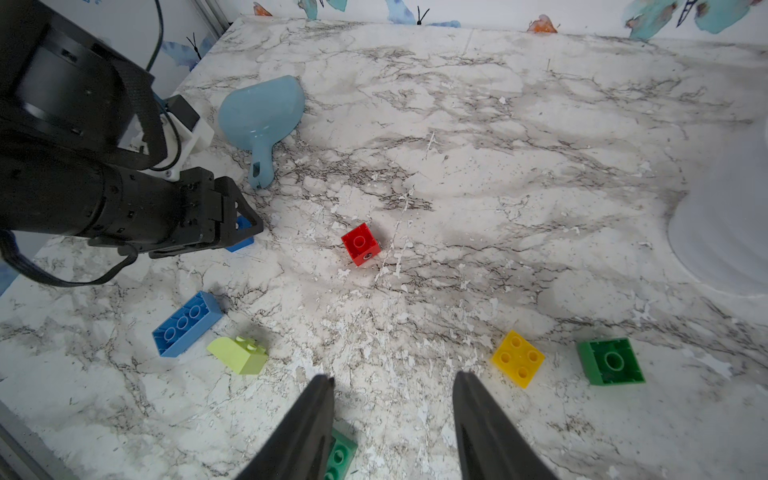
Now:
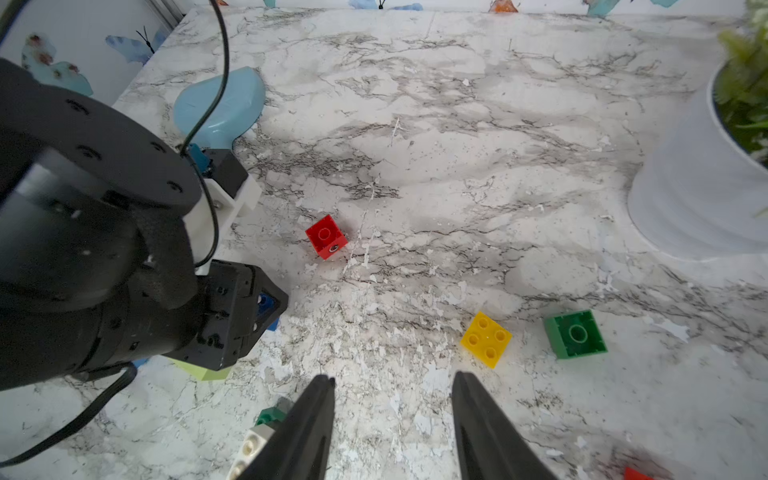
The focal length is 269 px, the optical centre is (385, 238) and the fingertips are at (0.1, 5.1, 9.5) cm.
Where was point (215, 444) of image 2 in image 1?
[246, 436]
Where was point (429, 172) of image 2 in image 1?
[463, 187]
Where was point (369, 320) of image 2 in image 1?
[399, 329]
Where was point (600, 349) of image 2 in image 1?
[637, 379]
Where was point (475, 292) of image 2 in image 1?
[507, 310]
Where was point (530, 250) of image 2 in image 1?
[564, 272]
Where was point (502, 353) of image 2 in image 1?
[534, 374]
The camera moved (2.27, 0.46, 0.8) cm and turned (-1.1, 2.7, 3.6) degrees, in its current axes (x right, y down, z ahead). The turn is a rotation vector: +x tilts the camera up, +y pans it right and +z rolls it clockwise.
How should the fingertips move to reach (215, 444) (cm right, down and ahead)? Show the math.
Same point in image 1: (246, 436)
Lens distortion: small
Without the rotation = (246, 436) rotated by (1.1, -2.7, -3.6) degrees = (245, 442)
Shift in x = 245 - 215 = 30 px
Pixels from centre = 245 - 385 = -140 px
Depth = (focal length × move right - pixels from centre × move ahead) / shift = (269 × 2.27 - (-140) × 0.8) / 30 = (610.63 - (-112)) / 30 = 722.63 / 30 = 24.1 cm
Right of the camera ≈ -15.4 cm
Down from the camera ≈ 17.3 cm
Offset = (right, down, depth) - fingertips = (-15.4, 17.3, 24.1) - (0.1, 5.1, 9.5) = (-15.5, 12.2, 14.6) cm
If I closed now, would that point be between the fingertips? no
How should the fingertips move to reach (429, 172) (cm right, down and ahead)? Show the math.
Same point in image 1: (463, 187)
Lens distortion: small
Without the rotation = (463, 187) rotated by (1.1, -2.7, -3.6) degrees = (446, 178)
Shift in x = 446 - 429 = 17 px
Pixels from centre = 446 - 385 = 61 px
Depth = (focal length × move right - pixels from centre × move ahead) / shift = (269 × 2.27 - 61 × 0.8) / 17 = (610.63 - 48.8) / 17 = 561.83 / 17 = 33.0 cm
Right of the camera ≈ 5.4 cm
Down from the camera ≈ -7.6 cm
Offset = (right, down, depth) - fingertips = (5.4, -7.6, 33.0) - (0.1, 5.1, 9.5) = (5.3, -12.7, 23.5) cm
If I closed now, would that point be between the fingertips? no
